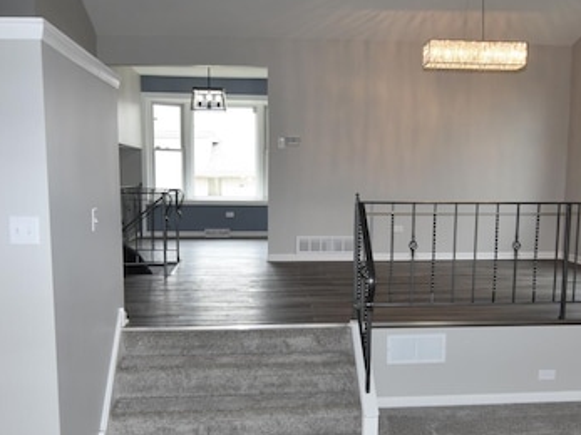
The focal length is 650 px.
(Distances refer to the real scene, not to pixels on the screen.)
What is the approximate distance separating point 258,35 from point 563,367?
16.3 ft

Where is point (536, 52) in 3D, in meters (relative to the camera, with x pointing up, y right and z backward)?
(1.93, 2.90, -7.68)

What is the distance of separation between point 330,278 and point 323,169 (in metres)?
1.69

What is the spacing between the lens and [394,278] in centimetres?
649

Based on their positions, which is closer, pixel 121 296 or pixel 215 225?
pixel 121 296

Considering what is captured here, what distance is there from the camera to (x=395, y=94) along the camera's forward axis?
7638mm

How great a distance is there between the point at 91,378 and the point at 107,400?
339 mm

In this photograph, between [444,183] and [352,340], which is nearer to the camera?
[352,340]

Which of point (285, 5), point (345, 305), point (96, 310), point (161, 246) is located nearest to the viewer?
point (96, 310)

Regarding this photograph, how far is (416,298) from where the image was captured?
537 cm

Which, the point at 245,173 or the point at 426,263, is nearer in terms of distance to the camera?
the point at 426,263

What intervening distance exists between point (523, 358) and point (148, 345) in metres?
2.58

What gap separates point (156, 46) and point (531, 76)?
4.37m

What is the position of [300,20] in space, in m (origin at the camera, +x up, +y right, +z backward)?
(2.14, 0.12, -7.25)

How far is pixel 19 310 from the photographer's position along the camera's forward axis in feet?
9.66

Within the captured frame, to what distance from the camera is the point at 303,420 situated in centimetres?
388

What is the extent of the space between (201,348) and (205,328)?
0.16m

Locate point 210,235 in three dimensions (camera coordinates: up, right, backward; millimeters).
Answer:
(-309, -1355, -11050)

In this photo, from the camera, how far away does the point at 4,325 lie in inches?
116

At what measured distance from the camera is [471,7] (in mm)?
6916

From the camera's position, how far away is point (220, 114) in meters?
11.3

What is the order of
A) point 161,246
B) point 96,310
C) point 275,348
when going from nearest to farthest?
point 96,310, point 275,348, point 161,246

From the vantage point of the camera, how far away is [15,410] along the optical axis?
117 inches
